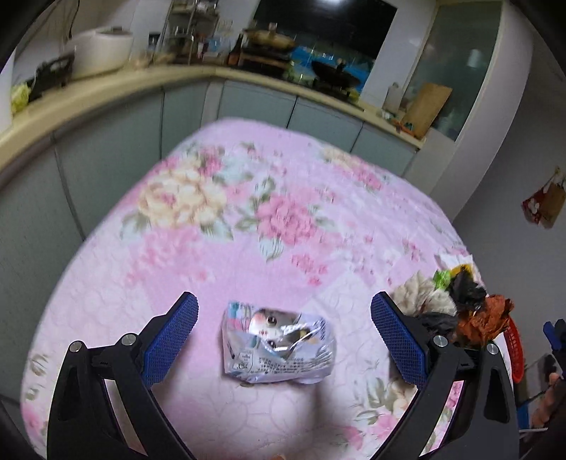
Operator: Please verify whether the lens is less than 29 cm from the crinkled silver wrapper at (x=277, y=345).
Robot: yes
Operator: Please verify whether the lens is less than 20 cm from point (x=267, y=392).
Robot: yes
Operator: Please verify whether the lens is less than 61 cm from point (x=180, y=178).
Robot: yes
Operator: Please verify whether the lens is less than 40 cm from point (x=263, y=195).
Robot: yes
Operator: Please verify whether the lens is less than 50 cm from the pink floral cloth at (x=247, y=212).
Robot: yes
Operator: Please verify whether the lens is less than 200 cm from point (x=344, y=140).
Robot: yes
